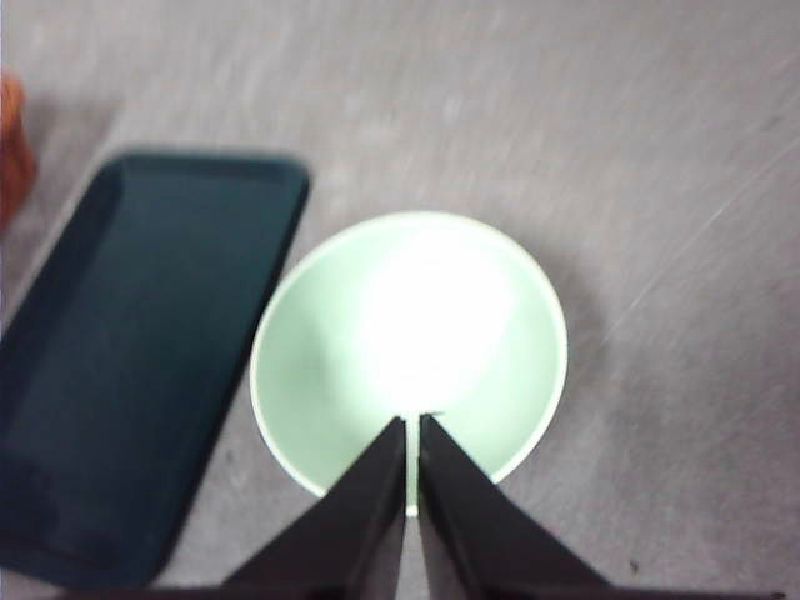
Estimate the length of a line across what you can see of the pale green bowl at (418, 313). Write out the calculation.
True span ~ 13.4 cm
Edge pixels: (258, 328), (561, 391)
Span in pixels = sqrt((561 - 258)**2 + (391 - 328)**2) = 309 px
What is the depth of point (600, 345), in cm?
27.9
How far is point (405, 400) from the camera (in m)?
0.287
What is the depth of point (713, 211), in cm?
30.0
